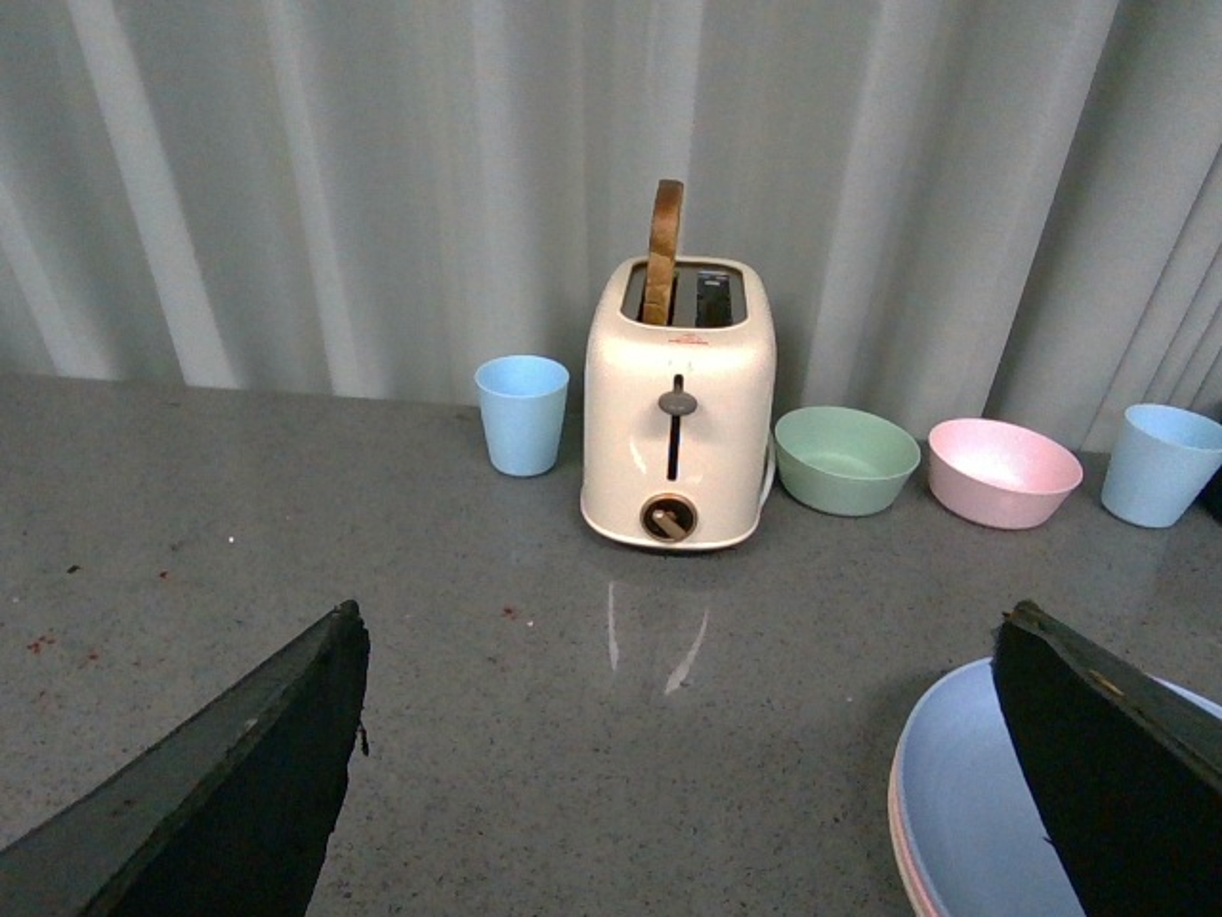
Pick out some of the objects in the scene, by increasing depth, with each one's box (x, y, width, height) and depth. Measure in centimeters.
cream toaster: [580, 258, 195, 292]; 50.6 cm
brown bread slice: [642, 180, 42, 145]; 53.7 cm
blue cup: [1102, 405, 120, 122]; 59.8 cm
blue cup: [475, 355, 94, 121]; 60.1 cm
pink bowl: [928, 418, 155, 111]; 67.4 cm
green bowl: [775, 407, 145, 109]; 69.2 cm

